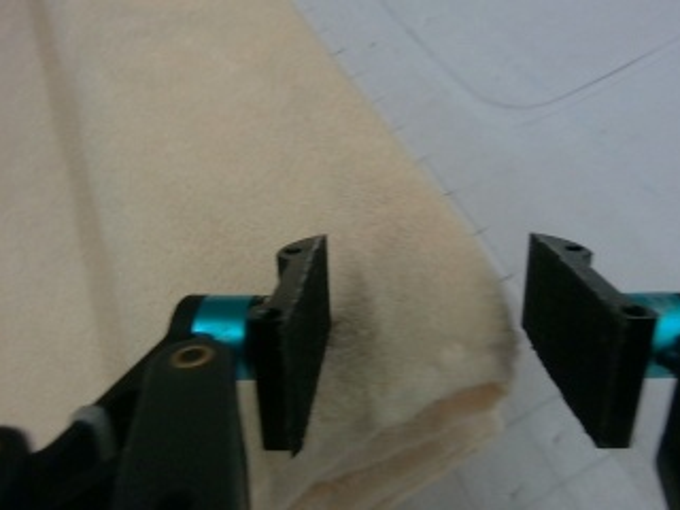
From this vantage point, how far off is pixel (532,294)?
102 mm

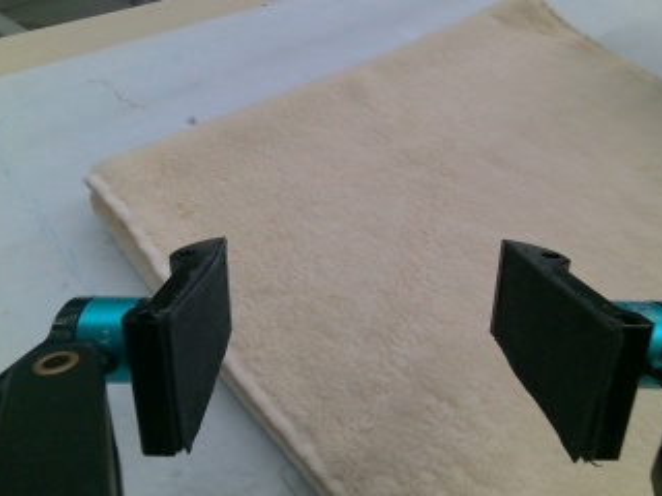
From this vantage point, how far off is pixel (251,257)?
192 mm

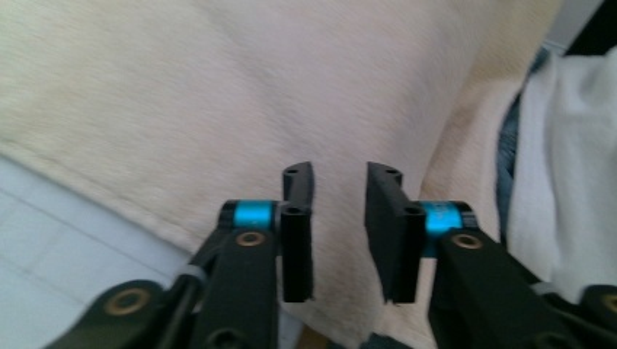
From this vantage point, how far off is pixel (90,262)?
114 mm

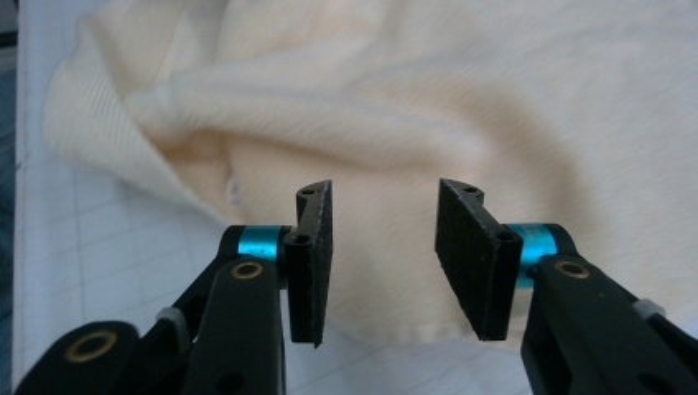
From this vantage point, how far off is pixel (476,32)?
260 mm

